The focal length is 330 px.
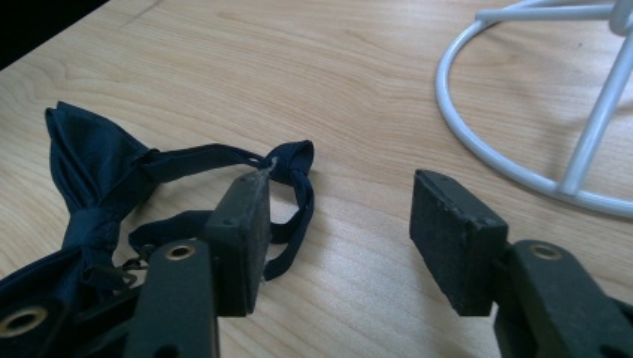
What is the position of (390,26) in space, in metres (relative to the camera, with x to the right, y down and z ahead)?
(0.045, -0.093, 0.197)

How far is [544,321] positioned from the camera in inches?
2.04

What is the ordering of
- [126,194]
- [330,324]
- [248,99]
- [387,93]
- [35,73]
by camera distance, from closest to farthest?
[330,324]
[126,194]
[387,93]
[248,99]
[35,73]

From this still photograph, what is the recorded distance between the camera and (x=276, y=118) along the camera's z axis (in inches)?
6.61

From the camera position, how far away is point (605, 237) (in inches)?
4.03

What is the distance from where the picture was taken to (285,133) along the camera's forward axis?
0.160 m

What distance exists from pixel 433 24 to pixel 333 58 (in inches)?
2.42

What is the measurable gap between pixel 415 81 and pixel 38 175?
0.704 feet

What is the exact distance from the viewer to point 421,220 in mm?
90

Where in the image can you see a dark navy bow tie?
(90, 170)

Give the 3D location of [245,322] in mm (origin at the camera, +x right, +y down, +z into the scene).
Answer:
(-24, 49, 110)

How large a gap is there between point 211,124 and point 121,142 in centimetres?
4.9

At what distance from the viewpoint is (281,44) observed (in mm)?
210

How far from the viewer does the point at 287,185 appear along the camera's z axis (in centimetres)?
14.0

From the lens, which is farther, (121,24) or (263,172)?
(121,24)

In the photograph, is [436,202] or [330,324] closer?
[436,202]

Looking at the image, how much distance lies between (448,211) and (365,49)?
0.139 metres

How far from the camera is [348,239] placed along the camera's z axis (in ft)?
0.395
